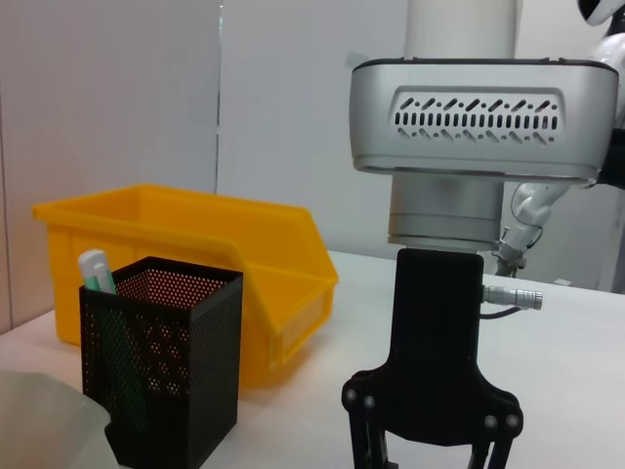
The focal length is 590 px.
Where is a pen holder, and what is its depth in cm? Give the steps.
Location: (160, 367)
Endpoints: (81, 359), (239, 359)
Size in pixels = 239 - 81 = 158 px
Actual size: about 9.8 cm
Depth = focal length * actual size / size in pixels = 590 * 9.8 / 158 = 36.6 cm
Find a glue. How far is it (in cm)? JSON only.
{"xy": [98, 274], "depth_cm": 34.0}
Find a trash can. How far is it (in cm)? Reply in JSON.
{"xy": [210, 371], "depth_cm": 35.9}
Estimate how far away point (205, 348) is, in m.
0.348
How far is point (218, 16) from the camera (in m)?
0.838
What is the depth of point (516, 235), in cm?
200.6
